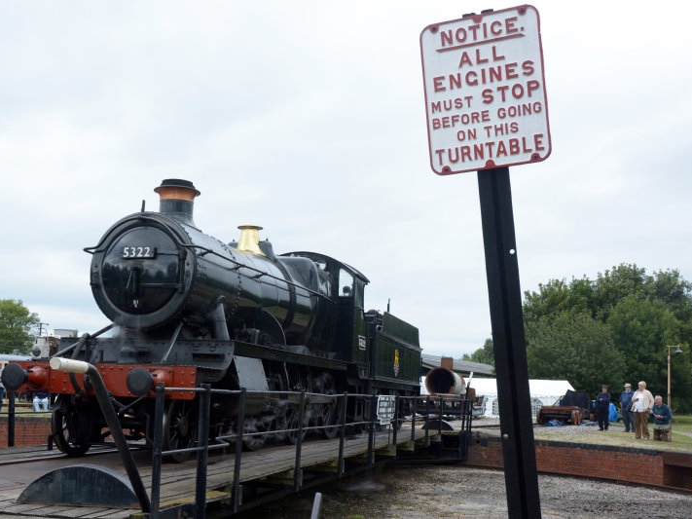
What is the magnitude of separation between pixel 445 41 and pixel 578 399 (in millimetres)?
34223

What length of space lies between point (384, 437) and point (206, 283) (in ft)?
16.1

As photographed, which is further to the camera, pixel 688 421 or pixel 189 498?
pixel 688 421

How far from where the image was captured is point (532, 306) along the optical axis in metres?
64.9

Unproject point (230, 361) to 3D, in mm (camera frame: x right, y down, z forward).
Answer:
(-1276, 1126, 7637)

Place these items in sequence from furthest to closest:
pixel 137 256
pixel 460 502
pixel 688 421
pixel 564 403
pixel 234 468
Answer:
pixel 688 421, pixel 564 403, pixel 460 502, pixel 137 256, pixel 234 468

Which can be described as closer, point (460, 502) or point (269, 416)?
point (269, 416)

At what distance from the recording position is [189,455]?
7910 mm

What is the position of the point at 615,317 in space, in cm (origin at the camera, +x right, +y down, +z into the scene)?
(2088, 452, 5323)

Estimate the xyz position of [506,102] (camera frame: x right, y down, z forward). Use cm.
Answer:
(60, -59, 259)

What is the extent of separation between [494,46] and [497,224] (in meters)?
0.68

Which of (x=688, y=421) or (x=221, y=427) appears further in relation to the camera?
(x=688, y=421)

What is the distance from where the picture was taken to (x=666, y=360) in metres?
50.2

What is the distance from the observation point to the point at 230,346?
25.3 feet

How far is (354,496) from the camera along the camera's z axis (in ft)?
36.4

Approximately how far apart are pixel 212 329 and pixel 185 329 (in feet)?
1.16

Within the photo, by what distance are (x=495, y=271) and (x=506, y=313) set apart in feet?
0.53

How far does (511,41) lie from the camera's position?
261 cm

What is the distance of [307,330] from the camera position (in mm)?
11558

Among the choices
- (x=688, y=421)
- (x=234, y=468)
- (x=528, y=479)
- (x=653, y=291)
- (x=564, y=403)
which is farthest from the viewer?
(x=653, y=291)

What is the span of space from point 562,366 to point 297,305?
38.5 m

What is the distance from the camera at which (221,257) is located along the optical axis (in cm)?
881

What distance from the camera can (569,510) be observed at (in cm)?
1060
